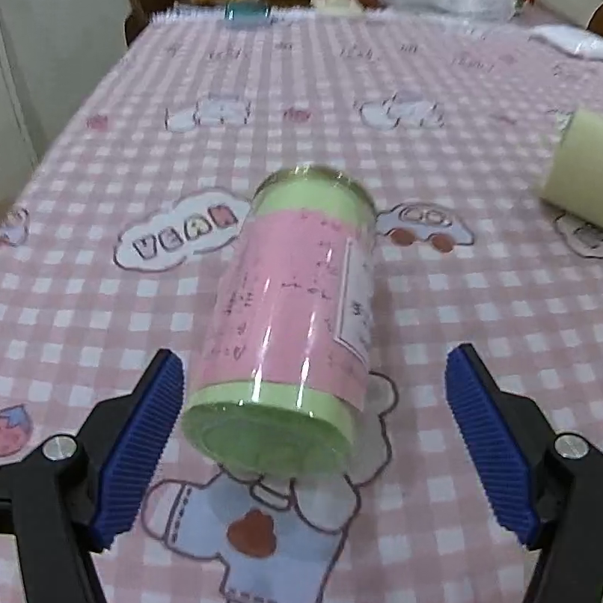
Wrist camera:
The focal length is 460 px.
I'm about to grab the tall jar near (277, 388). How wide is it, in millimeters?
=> Best guess: 61 millimeters.
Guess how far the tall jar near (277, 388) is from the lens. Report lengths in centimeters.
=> 14.2 centimeters.
